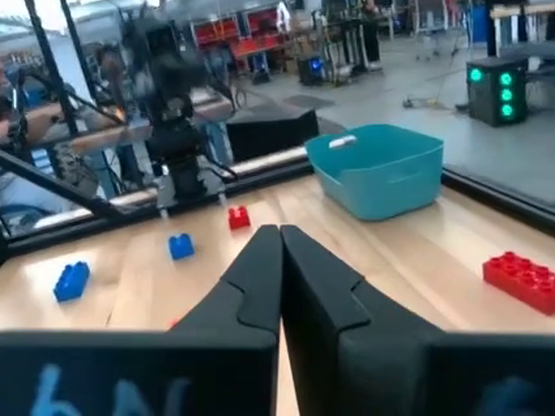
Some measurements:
[request] Which way should you move, and how far in each direction, so you point directly at the red square block at (523, 278)? Answer in a sentence.
[reply] Lining the jaws up with the red square block at (523, 278) requires a translation of 23.5 centimeters right and 14.8 centimeters down.
[request] Measured only along the gripper's pointing direction, how far away from the fingertips is the red square block at (523, 278)? Answer in a sentence.
[reply] The remaining forward travel before the fingers are even with the red square block at (523, 278) is 21.1 centimeters.
